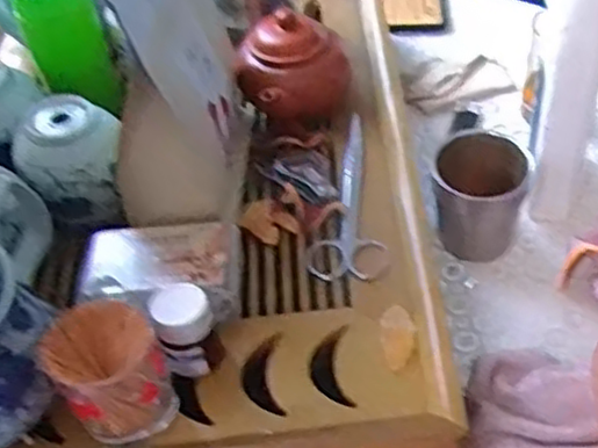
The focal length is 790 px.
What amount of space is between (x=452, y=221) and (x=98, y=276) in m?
0.248

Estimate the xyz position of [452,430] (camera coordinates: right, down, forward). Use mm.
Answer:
(80, 107, 402)

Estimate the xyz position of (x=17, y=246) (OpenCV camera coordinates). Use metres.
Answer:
(-0.151, 0.014, 0.476)

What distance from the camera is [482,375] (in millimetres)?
464

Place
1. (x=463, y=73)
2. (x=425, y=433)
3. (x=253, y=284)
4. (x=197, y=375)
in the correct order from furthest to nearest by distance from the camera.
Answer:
(x=463, y=73)
(x=253, y=284)
(x=197, y=375)
(x=425, y=433)

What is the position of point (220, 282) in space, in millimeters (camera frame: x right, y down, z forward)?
(-41, 33, 458)

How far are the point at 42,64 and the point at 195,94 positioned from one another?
174mm

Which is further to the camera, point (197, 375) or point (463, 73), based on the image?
point (463, 73)

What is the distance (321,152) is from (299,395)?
190 mm

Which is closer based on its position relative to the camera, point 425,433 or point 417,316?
point 425,433

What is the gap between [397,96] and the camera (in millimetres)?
590

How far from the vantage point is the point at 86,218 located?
1.694 ft

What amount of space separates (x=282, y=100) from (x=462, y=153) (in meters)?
0.128

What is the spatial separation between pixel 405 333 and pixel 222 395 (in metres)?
0.105

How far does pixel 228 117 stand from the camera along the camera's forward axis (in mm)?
522

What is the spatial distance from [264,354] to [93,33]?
0.271m

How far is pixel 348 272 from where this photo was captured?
0.489 m

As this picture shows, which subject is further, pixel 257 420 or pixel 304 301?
pixel 304 301

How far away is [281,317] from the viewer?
470 mm

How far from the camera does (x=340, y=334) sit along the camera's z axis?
0.453m

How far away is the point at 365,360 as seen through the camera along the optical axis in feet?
1.437

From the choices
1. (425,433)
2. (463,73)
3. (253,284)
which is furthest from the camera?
(463,73)

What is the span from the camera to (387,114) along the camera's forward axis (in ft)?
1.892
